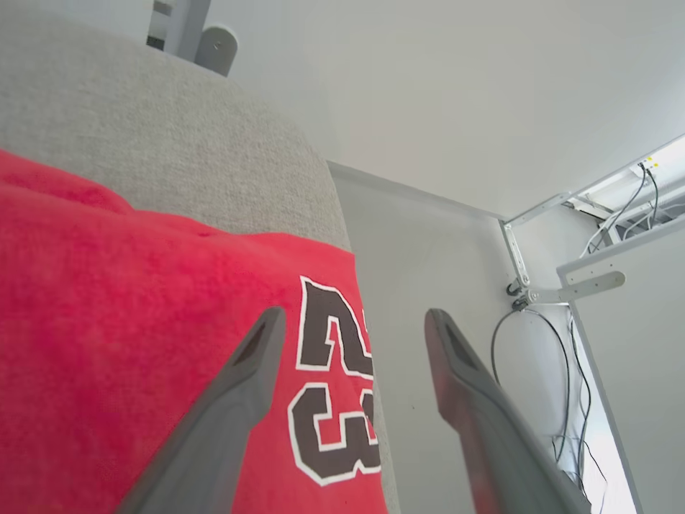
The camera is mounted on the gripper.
Find the depth of the spot at pixel column 115, row 109. In inches, please. Roughly is fine.
8 inches

whats closer to the camera the spot at pixel column 256, row 147 or the spot at pixel column 26, row 142
the spot at pixel column 26, row 142

Find the distance between the spot at pixel column 184, row 134 and the camera. In inches, please. Roughly is fine.
9 inches

I'd like the distance from the camera to the spot at pixel column 21, row 111. In inches, please. Roughly is fine.
7 inches

5 inches — is the spot at pixel column 168, row 109 closer than that to the camera? (Y/N)
N

The spot at pixel column 174, row 183 — depth? In inches, please. Roughly is fine.
8 inches

